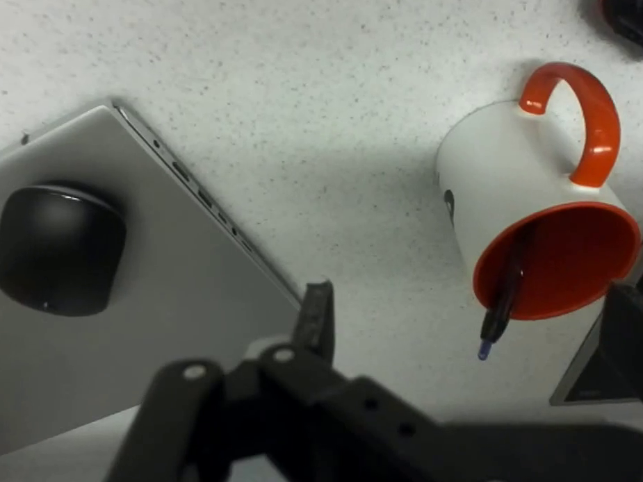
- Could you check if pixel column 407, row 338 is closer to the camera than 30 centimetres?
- no
